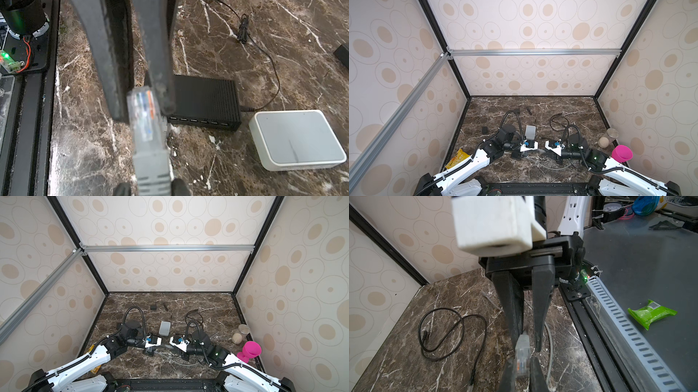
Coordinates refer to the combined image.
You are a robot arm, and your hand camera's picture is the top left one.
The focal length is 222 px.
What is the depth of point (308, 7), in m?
0.506
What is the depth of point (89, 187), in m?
0.267
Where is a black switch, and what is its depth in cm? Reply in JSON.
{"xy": [206, 102], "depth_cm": 31.7}
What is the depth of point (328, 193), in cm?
27.6
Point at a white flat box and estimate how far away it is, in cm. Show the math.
Position in the image: (298, 140)
Endpoints: (253, 142), (337, 137)
Size in pixels = sqrt((337 - 253)^2 + (142 - 137)^2) = 84 px
Physical size ≈ 11.0 cm
Distance = focal length * physical size / size in pixels = 222 * 11.0 / 84 = 29.1 cm
